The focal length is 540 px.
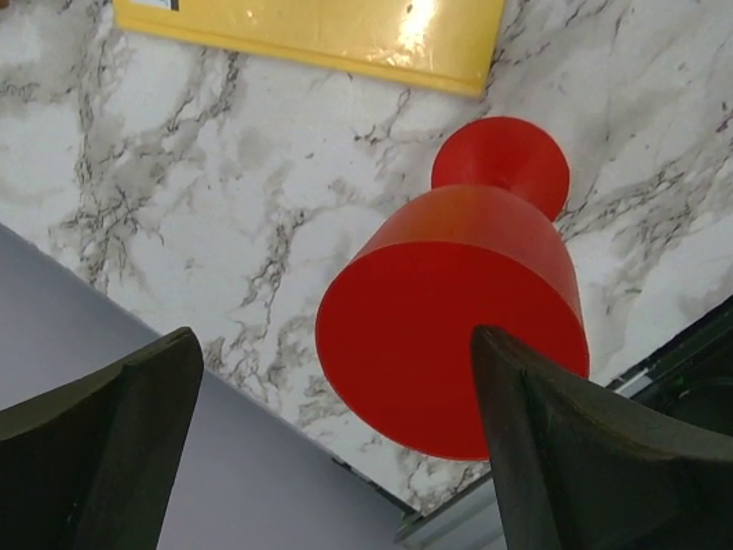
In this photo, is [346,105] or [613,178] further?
[346,105]

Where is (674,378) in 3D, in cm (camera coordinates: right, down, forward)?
(18.6, 6.2, 32.5)

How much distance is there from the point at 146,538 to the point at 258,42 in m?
0.255

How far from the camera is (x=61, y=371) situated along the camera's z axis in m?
0.435

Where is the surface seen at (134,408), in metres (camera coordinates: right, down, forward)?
(-0.045, 0.026, 0.103)

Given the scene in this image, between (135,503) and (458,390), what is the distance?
99mm

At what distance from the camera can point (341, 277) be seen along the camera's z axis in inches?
6.37

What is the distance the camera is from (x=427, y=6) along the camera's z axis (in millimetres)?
256

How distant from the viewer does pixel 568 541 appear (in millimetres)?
83

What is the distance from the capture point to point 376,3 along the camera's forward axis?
0.262 metres

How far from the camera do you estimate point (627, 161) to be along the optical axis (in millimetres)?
277

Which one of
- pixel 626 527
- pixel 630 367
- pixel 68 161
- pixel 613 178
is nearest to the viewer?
pixel 626 527

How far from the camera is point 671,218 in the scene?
28.4 centimetres

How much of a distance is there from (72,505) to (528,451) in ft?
0.257

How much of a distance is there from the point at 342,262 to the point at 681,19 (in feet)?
0.740

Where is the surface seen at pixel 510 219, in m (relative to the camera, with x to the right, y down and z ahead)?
(0.045, -0.017, 0.169)

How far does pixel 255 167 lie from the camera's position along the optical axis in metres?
0.345

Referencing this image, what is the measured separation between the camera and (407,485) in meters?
0.457

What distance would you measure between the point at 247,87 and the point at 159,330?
0.230m

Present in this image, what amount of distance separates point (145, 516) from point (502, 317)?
101 mm

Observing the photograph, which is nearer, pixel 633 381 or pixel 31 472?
pixel 31 472

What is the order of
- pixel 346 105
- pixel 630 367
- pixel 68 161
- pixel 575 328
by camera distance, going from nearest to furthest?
1. pixel 575 328
2. pixel 346 105
3. pixel 630 367
4. pixel 68 161
